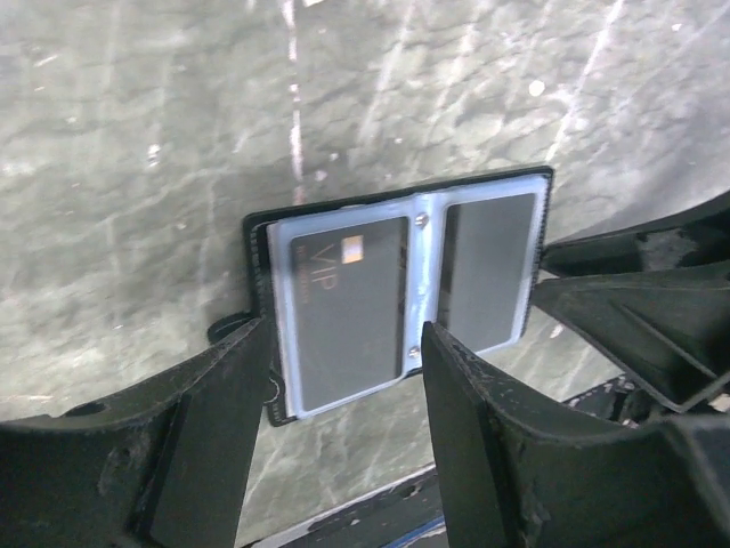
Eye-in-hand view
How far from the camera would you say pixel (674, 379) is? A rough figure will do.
20 centimeters
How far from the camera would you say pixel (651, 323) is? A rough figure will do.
20 centimeters
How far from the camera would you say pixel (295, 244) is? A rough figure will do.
17 centimeters
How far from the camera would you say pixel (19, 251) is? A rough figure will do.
14 centimeters
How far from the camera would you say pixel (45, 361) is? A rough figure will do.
15 centimeters
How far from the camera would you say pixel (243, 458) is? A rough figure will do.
12 centimeters
